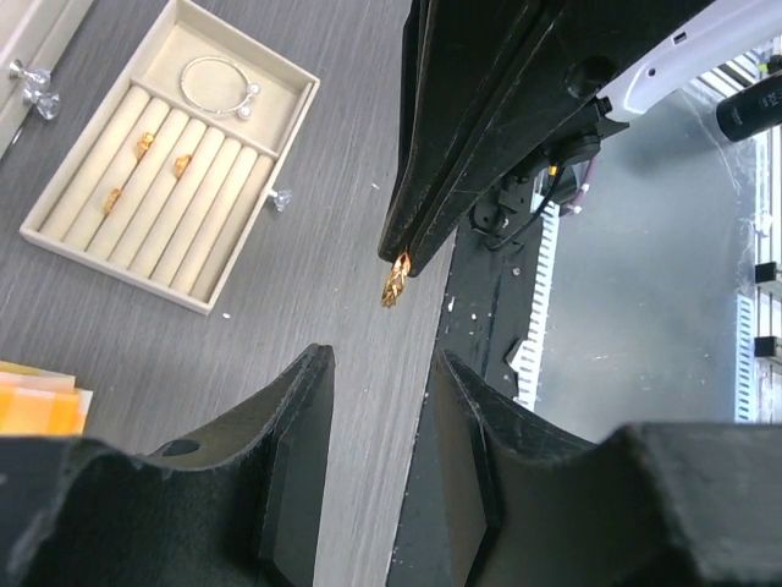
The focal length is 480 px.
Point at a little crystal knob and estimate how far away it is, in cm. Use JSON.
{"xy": [37, 80], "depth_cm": 30.9}
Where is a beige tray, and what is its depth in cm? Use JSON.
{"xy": [186, 33], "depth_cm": 40.6}
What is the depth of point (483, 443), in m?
0.077
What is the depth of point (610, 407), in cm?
54.7
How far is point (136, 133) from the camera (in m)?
0.366
